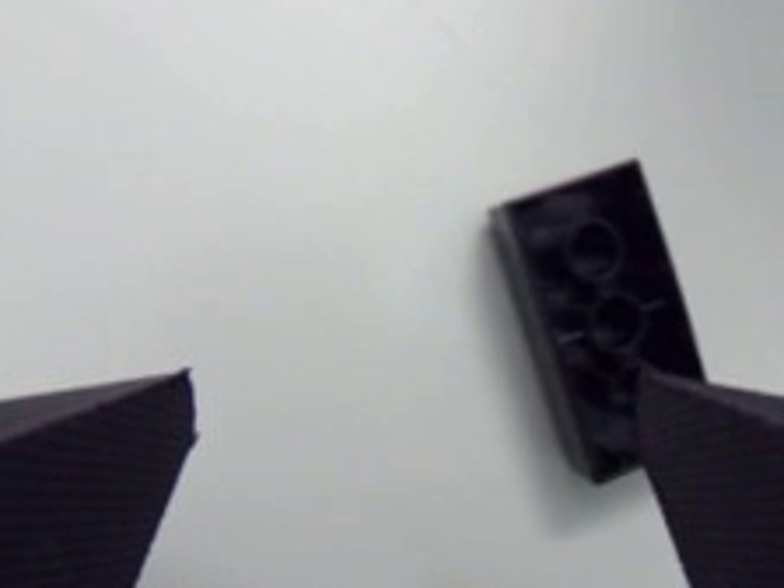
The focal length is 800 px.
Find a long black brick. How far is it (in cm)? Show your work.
Pixel: (596, 309)
Endpoints: (531, 350), (683, 299)
Size in the image = √((683 - 531)² + (350 - 299)²) = 160 px
True size ≈ 3.5 cm
Distance = focal length × true size / size in the image = 800 × 3.5 / 160 = 17.5 cm
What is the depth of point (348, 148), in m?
0.180
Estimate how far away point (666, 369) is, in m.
0.165
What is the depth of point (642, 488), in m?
0.179
